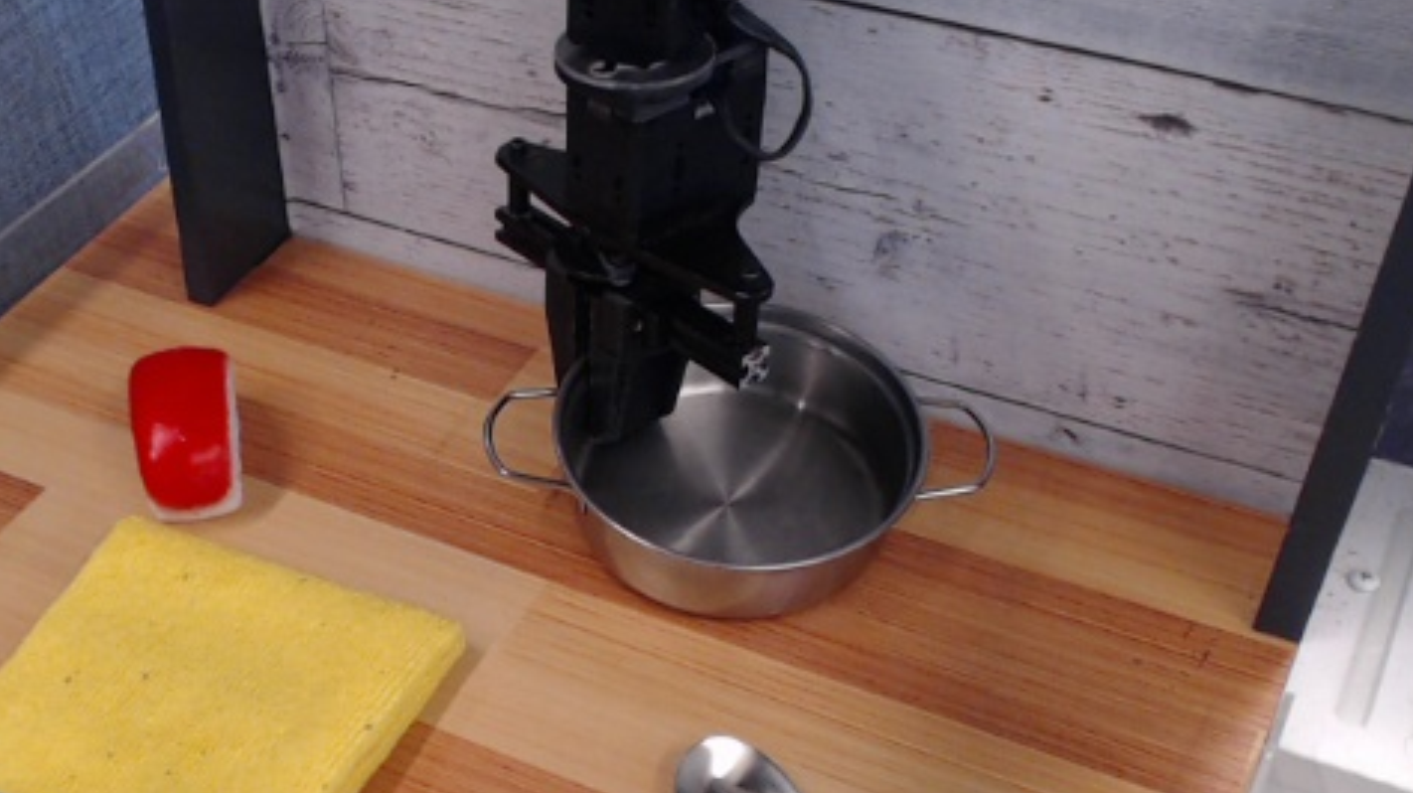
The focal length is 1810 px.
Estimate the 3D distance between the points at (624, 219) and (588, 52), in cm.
4.3
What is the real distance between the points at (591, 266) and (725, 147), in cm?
4.9
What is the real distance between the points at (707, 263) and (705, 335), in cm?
1.9
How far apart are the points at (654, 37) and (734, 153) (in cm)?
4.9
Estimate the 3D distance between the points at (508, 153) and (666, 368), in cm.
7.4
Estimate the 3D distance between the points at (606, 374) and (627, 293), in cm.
2.6
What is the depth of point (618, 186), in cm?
45.9
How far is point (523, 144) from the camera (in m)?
0.506
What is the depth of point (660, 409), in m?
0.515
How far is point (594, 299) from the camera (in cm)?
49.9
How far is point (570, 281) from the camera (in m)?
0.489
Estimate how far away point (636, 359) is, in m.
0.482
